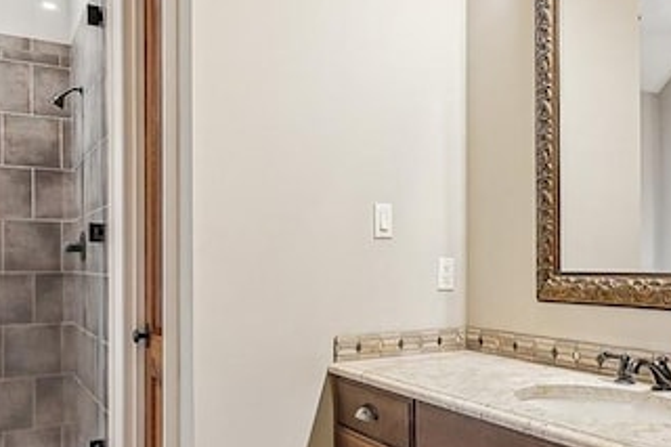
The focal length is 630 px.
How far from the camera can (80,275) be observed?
321 centimetres

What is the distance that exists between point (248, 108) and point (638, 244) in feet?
3.71

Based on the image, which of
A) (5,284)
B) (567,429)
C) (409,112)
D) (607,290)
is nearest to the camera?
(567,429)

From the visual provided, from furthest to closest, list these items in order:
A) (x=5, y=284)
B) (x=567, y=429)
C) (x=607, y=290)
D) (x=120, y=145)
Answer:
1. (x=5, y=284)
2. (x=120, y=145)
3. (x=607, y=290)
4. (x=567, y=429)

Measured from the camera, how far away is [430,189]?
209 cm

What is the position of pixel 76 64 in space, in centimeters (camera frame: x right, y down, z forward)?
(-131, -80, 330)

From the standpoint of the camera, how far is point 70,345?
335cm

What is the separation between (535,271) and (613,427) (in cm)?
82

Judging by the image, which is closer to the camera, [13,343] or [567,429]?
[567,429]

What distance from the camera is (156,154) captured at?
8.06 ft

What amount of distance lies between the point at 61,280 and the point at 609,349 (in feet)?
9.13

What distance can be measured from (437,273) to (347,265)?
0.36m

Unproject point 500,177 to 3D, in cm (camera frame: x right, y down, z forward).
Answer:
(54, -15, 205)

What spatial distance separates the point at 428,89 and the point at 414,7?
0.27 metres

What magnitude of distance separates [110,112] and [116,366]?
3.31 ft

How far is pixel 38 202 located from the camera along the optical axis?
3.39m

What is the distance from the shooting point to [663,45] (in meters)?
1.64

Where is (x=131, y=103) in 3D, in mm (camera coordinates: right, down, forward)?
(-791, -461, 2510)

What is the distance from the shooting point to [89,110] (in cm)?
309

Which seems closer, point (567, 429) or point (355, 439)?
point (567, 429)

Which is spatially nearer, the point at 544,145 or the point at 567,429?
the point at 567,429

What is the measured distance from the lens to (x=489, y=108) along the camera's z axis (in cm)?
210

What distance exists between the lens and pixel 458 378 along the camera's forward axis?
1.63 m
